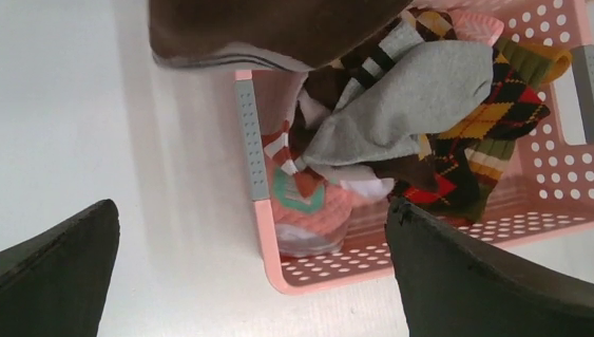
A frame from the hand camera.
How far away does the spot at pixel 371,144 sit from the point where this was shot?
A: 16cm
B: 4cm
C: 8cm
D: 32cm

D

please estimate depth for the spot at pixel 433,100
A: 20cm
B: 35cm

B

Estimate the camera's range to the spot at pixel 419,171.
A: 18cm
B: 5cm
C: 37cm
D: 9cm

C

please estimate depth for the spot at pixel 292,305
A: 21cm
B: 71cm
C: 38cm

C

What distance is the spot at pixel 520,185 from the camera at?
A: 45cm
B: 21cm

A

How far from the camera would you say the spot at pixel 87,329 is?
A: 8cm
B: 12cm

B

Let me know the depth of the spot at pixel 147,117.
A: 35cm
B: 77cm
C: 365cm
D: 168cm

A

